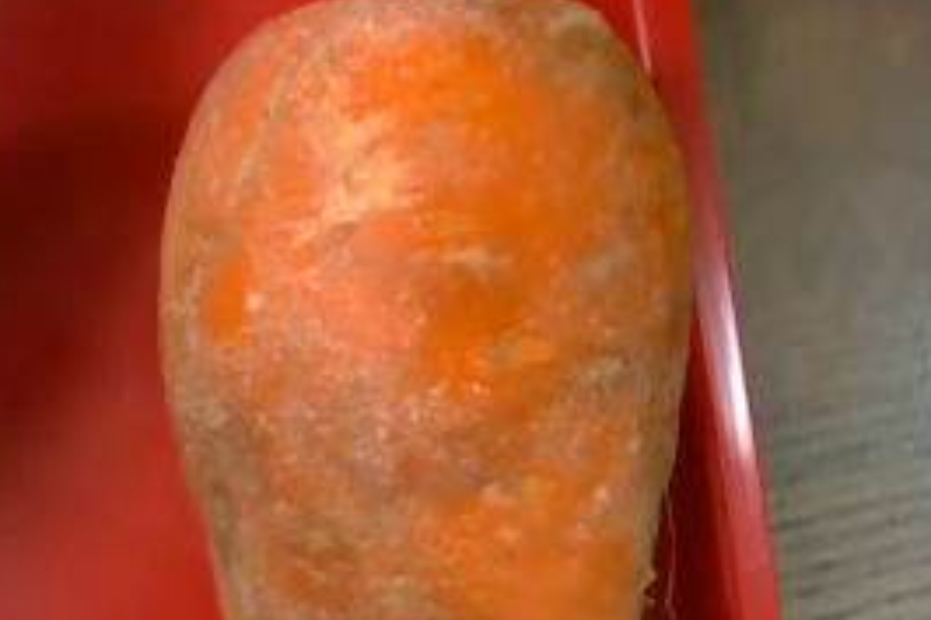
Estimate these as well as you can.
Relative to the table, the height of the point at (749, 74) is 0.00 m.
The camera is 0.11 m above the table.
